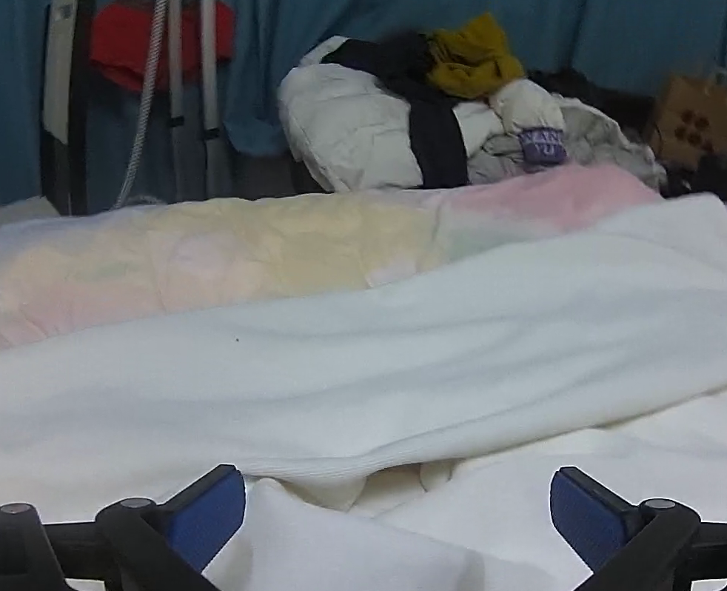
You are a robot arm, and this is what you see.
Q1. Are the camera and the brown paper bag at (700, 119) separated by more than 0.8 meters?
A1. yes

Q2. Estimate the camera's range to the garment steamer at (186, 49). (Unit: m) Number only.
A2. 1.32

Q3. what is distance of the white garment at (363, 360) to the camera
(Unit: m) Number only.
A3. 0.38

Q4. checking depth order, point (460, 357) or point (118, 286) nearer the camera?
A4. point (460, 357)

